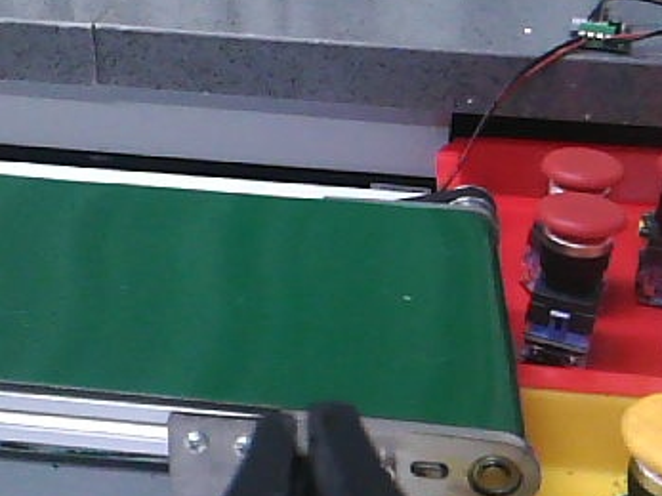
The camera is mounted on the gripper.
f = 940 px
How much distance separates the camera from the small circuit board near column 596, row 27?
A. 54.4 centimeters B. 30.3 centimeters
A
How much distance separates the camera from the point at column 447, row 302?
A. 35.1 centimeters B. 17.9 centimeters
A
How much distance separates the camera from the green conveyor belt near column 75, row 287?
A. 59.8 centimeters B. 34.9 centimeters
B
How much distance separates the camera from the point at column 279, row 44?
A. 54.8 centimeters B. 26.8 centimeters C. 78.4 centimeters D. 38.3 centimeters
A
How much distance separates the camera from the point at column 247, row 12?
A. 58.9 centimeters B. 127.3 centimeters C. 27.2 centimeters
A
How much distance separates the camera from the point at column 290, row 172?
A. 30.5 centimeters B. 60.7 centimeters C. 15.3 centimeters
B
